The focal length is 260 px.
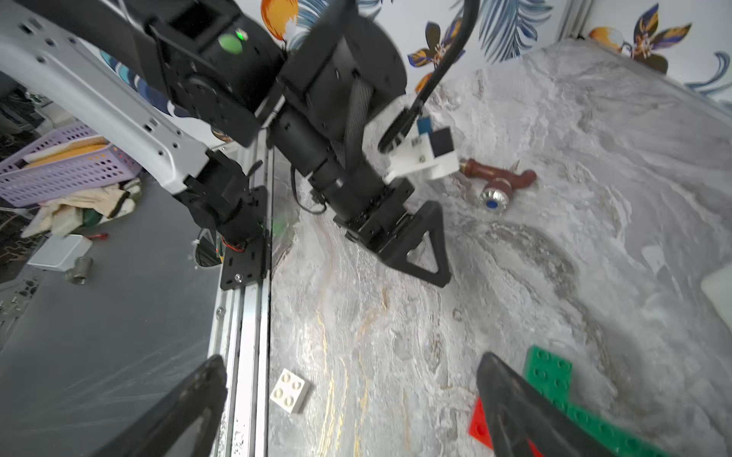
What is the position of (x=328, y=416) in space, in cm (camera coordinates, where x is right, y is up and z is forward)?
(-3.0, -20.4, 29.0)

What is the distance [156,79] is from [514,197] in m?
0.440

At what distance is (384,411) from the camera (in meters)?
0.282

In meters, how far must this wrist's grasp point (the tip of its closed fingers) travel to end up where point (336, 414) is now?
0.248

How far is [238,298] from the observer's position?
1.326 feet

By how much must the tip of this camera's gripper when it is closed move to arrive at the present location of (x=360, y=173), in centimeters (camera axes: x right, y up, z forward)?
(0.4, 9.4, 14.0)

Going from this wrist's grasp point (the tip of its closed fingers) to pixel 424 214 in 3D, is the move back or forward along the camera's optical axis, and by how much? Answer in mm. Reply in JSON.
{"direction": "forward", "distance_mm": 137}

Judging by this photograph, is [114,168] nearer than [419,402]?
No

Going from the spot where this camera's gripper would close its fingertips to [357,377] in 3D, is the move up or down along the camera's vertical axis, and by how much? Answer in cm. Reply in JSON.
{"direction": "down", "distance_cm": 12.0}

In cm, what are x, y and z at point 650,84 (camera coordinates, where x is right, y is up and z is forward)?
(52.6, 23.0, 45.4)

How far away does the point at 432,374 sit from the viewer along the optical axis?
0.289 metres

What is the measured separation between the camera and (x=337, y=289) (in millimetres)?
374

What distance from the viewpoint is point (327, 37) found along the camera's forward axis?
165mm

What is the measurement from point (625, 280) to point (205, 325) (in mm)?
555

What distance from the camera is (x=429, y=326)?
31.6 centimetres

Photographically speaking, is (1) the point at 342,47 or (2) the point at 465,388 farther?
(2) the point at 465,388

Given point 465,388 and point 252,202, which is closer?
point 465,388

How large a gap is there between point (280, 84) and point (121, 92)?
21.7cm

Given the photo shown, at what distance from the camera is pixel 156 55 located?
17.4 cm

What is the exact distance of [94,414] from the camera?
34.8 centimetres

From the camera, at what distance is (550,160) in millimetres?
410

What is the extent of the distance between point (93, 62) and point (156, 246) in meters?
0.338

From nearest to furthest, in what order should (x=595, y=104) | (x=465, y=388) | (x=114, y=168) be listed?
1. (x=465, y=388)
2. (x=595, y=104)
3. (x=114, y=168)

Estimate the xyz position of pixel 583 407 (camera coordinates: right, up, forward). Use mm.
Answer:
(223, -167, 249)

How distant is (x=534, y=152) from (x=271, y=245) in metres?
0.470

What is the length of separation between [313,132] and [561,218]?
35.4cm

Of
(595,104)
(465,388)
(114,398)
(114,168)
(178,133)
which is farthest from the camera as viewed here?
(114,168)
